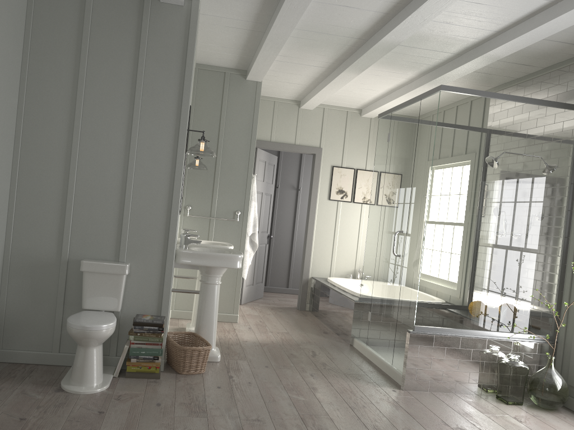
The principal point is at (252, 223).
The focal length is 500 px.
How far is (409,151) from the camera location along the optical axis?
422 centimetres

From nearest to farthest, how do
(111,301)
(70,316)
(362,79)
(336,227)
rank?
(70,316) → (111,301) → (362,79) → (336,227)

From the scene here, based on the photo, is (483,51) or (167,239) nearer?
(167,239)

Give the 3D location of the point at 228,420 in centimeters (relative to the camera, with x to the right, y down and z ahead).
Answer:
(-14, 117, 292)

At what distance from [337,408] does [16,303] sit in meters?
2.34

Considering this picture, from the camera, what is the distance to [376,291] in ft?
15.2

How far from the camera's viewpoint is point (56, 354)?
3.55 m

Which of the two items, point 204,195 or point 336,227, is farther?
point 336,227

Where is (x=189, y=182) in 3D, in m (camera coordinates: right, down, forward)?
(-0.68, -0.44, 5.40)

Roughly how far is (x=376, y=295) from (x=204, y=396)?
6.73ft

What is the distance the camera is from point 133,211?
142 inches

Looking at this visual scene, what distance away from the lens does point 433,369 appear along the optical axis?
12.5 feet

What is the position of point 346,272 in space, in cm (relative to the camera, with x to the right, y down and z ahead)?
(128, 68, 674)

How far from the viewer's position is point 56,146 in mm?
3513

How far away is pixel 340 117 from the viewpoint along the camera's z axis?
6.65 meters

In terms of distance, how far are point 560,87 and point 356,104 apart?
8.59 feet

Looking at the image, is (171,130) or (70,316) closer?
(70,316)

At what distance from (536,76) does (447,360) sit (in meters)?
2.71

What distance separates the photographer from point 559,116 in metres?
3.94

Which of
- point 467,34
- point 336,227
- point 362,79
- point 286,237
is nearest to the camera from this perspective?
point 467,34

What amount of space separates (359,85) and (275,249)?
3.19 metres

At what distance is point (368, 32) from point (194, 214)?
2.56 m

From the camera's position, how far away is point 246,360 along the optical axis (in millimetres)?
4142
